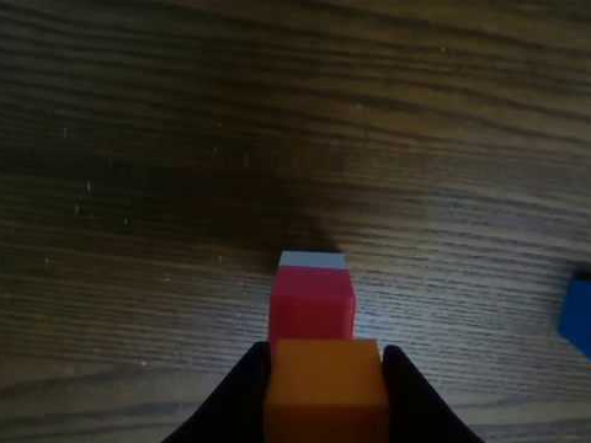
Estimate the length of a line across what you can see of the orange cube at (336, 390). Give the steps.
True size ≈ 2.4 cm
Edges: (267, 390), (385, 390)
Size in the image = 385 - 267 = 118 px
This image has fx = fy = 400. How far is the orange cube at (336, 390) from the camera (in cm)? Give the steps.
Distance from the camera = focal length × true size / size in the image = 400 × 2.4 / 118 = 8.1 cm
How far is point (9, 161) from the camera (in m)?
0.160
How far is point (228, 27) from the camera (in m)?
0.152
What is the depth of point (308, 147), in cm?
16.1
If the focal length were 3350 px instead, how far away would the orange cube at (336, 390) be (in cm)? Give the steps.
Distance from the camera = focal length × true size / size in the image = 3350 × 2.4 / 118 = 68.1 cm
